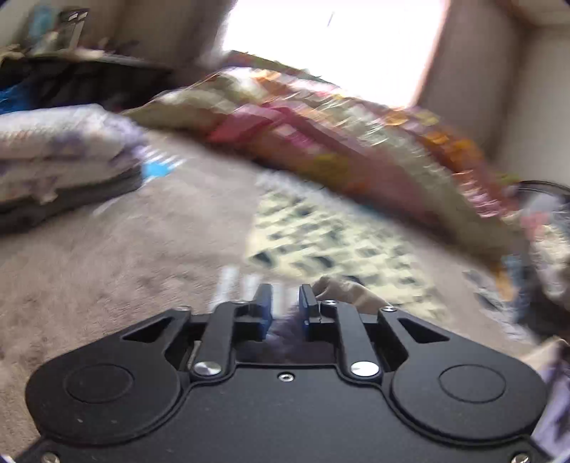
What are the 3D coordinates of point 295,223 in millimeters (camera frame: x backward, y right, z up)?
(-391, 15, 9)

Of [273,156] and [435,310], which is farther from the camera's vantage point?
[273,156]

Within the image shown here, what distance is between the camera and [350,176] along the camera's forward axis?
25.81 inches

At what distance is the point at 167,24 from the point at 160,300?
180.0 cm

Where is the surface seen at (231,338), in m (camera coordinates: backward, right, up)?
(-0.074, -0.016, -0.033)

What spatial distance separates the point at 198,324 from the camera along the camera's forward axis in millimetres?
86

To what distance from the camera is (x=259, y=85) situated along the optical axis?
3.044 ft

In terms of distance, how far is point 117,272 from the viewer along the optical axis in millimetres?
191

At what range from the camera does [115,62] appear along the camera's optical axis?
2.858 feet

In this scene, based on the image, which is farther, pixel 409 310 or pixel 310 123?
pixel 310 123

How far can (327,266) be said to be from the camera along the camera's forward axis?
1.021 ft

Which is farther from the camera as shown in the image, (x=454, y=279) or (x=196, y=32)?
(x=196, y=32)

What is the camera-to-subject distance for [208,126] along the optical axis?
0.644 meters

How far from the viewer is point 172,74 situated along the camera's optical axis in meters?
1.295

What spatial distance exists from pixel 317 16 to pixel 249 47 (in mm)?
481

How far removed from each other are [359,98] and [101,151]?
928 mm

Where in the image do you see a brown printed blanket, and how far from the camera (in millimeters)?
[107,285], 176 millimeters

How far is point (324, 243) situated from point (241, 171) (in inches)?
10.07
